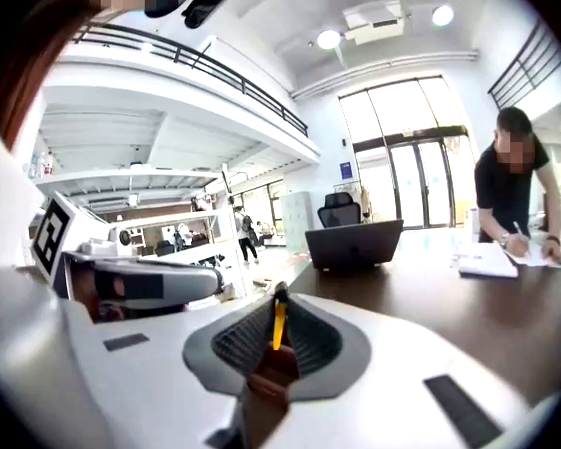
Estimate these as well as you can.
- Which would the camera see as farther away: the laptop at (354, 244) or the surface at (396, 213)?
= surface at (396, 213)
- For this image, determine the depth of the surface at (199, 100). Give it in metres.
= 1.18
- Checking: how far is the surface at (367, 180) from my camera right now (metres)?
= 3.51
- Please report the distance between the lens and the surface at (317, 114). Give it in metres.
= 3.65
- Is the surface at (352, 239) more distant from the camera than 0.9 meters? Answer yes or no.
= no
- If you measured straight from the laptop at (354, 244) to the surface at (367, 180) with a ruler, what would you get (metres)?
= 3.98
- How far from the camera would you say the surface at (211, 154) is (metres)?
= 2.83
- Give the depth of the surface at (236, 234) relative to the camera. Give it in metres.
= 1.64
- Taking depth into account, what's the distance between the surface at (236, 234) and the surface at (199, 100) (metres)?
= 1.60
